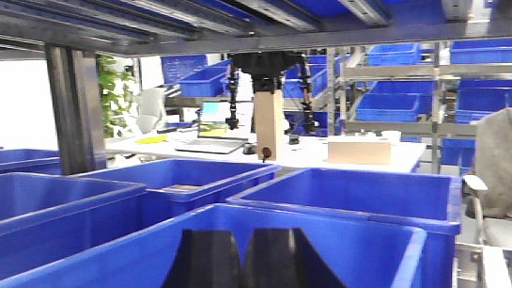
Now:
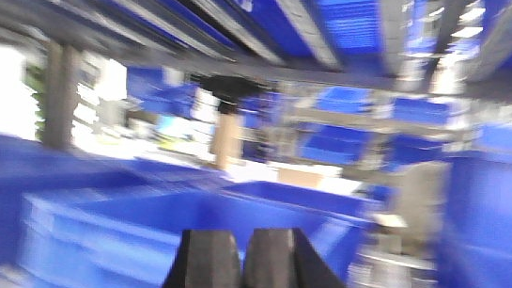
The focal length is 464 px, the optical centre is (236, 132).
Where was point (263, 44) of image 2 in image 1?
[282, 9]
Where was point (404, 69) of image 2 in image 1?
[473, 8]
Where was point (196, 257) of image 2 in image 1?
on the gripper
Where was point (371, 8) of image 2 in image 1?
out of view
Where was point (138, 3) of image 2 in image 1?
out of view
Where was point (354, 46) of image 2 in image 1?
out of view
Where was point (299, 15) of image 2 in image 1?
out of view
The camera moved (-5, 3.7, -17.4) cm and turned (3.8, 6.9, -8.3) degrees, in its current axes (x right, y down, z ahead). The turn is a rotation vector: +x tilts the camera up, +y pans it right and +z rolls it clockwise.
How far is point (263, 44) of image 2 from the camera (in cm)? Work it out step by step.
Match in image 1: (282, 9)
Lens distortion: small
Corrected for the turn = (282, 9) rotated by (-3.8, -6.9, 8.3) degrees = (241, 46)
Shift in x = 241 − 263 = -22 px
Pixels from centre = 241 − 236 = 5 px
Depth = (focal length × move right − pixels from centre × move ahead) / shift = (464 × (-5) − 5 × (-17.4)) / (-22) = (-2320 − (-87)) / (-22) = -2233 / (-22) = 101.5 cm
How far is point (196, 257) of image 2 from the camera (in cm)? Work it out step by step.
Match in image 1: it moves with the camera, so can't triangulate
Depth by eye ≈ 10.4 cm
